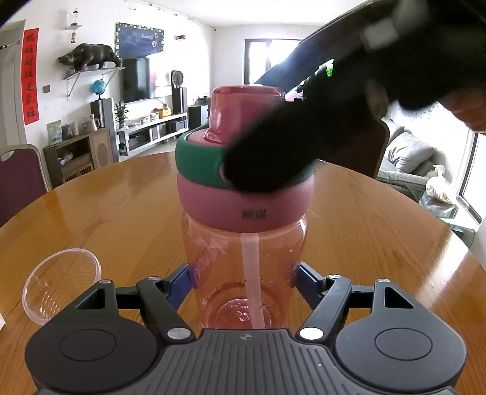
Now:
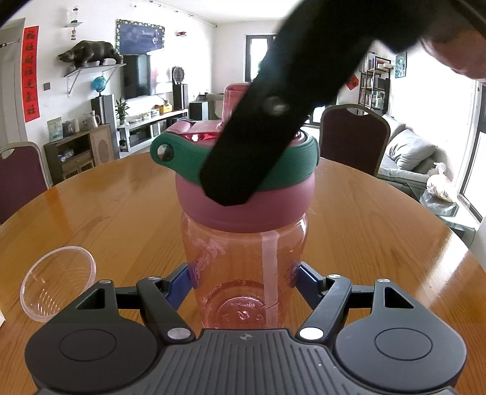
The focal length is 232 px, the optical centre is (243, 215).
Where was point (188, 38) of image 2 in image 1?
[187, 41]
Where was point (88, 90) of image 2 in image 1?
[87, 93]
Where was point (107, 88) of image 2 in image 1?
[107, 91]
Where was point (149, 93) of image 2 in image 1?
[149, 97]
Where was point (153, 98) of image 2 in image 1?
[153, 102]
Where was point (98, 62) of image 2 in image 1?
[97, 65]
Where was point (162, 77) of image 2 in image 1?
[161, 80]
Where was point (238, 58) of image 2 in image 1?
[237, 61]
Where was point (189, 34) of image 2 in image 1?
[188, 38]
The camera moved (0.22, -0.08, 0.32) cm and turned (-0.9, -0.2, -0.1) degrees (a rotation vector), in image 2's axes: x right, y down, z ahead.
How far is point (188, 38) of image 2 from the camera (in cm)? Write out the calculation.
In image 1: (187, 41)
Lens distortion: too large to triangulate
Depth by eye ≈ 396.6 cm
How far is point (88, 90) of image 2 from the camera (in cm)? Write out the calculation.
In image 1: (87, 93)
Lens distortion: too large to triangulate
Depth by eye ≈ 248.6 cm
